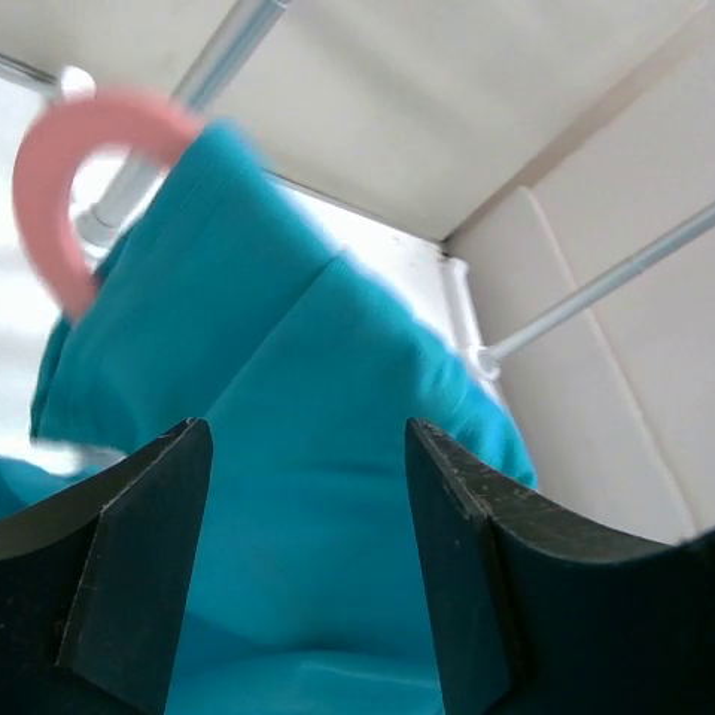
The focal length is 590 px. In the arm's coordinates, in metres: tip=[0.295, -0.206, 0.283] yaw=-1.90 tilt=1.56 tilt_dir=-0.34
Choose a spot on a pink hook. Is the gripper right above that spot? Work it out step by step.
Pink hook: pixel (139, 122)
Spot straight below the gripper: (2, 635)
Offset right in the image ≈ -0.062 m, ignoring height (the point only appears right of the landing spot because of the viewpoint)
Offset up in the image ≈ 0.071 m
Image right, in the arm's axes = (cos(yaw), sin(yaw)) = (cos(-1.90), sin(-1.90)) = (-0.323, -0.946)
Image up, in the arm's axes = (-sin(yaw), cos(yaw)) = (0.946, -0.323)
Move = offset right · image right + offset up · image up = -0.062 · (-0.323, -0.946) + 0.071 · (0.946, -0.323) = (0.087, 0.036) m
Goal = tip + move = (0.295, -0.206) + (0.087, 0.036) = (0.382, -0.170) m
Distance to move = √(0.087² + 0.036²) = 0.094 m
Lined up (within 0.02 m)? 0.094 ≥ 0.02, so no
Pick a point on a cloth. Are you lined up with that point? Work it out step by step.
Cloth: pixel (231, 319)
Spot straight below the gripper: (2, 635)
Offset right in the image ≈ -0.016 m, ignoring height (the point only appears right of the landing spot because of the viewpoint)
Offset up in the image ≈ 0.041 m
Image right, in the arm's axes = (cos(yaw), sin(yaw)) = (cos(-1.90), sin(-1.90)) = (-0.323, -0.946)
Image up, in the arm's axes = (-sin(yaw), cos(yaw)) = (0.946, -0.323)
Move = offset right · image right + offset up · image up = -0.016 · (-0.323, -0.946) + 0.041 · (0.946, -0.323) = (0.044, 0.002) m
Goal = tip + move = (0.295, -0.206) + (0.044, 0.002) = (0.339, -0.204) m
Distance to move = √(0.044² + 0.002²) = 0.044 m
Lined up (within 0.02 m)? 0.044 ≥ 0.02, so no
